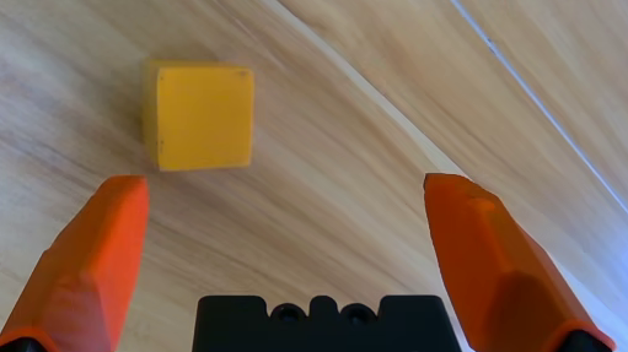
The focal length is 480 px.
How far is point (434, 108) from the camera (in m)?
0.274
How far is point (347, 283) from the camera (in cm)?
28.6
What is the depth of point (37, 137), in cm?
20.5
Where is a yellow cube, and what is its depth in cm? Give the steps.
Location: (198, 104)
Endpoints: (198, 63), (198, 168)
Size in pixels = 168 − 63 = 105 px
Real size ≈ 4.1 cm
Depth = focal length × real size / size in pixels = 480 × 4.1 / 105 = 18.7 cm
